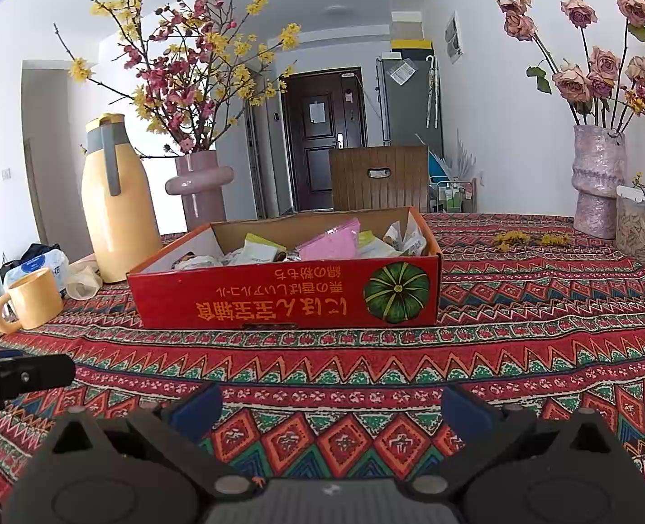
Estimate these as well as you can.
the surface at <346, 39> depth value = 3.79 m
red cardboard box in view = Y
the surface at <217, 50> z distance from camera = 0.47 m
